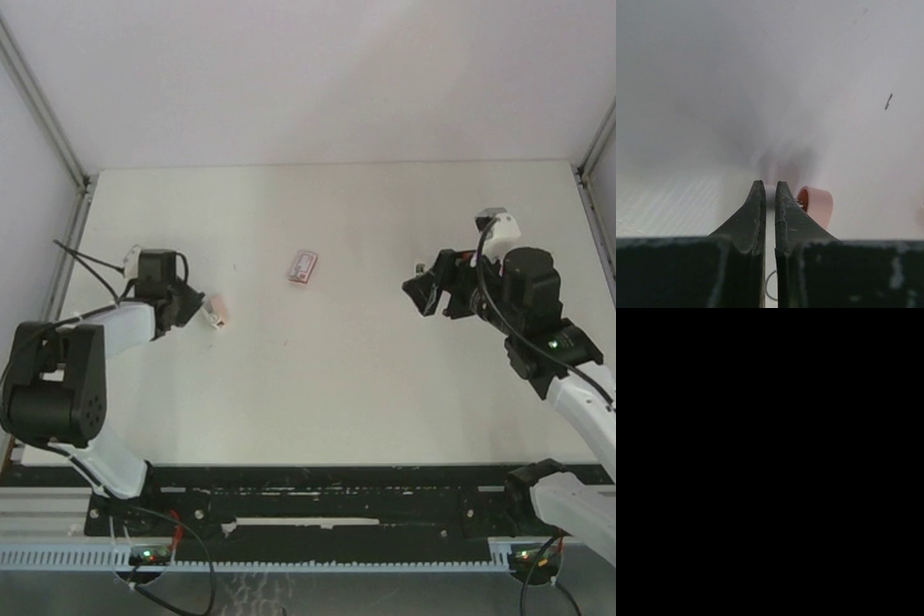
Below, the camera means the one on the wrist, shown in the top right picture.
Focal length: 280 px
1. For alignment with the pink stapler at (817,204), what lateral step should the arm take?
2.6 centimetres right
